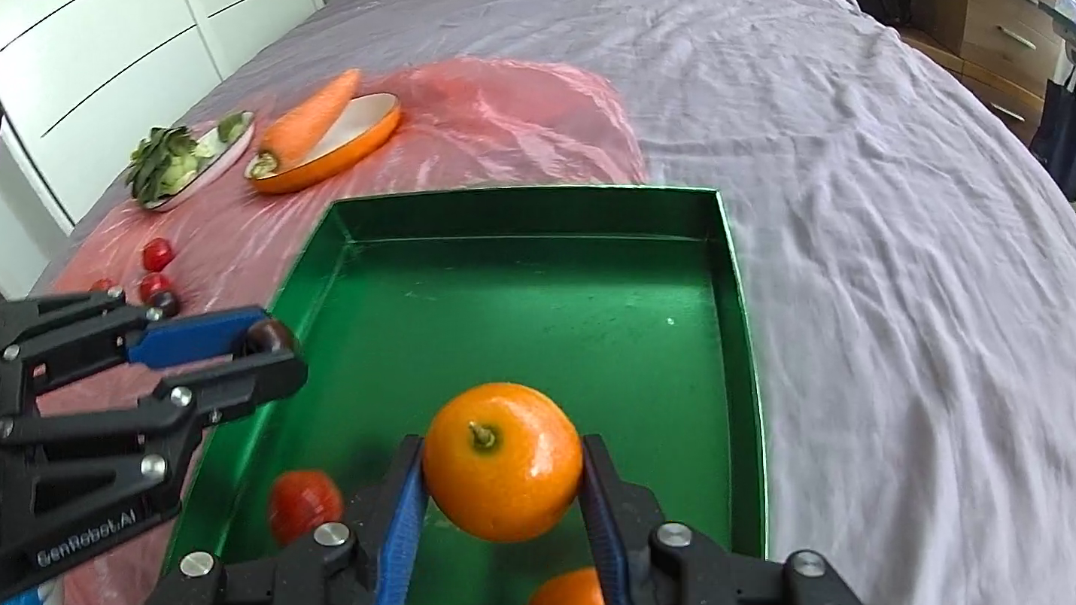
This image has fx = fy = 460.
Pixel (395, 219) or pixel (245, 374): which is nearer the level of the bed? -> Pixel (395, 219).
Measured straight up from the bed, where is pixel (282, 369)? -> 6.2 cm.
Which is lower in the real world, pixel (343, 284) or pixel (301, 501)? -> Pixel (343, 284).
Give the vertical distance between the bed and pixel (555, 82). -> 3.1 cm.
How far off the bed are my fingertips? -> 4.6 cm.
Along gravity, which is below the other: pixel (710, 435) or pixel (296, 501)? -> Pixel (710, 435).
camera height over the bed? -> 16.8 cm.
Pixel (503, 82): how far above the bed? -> 2.7 cm.
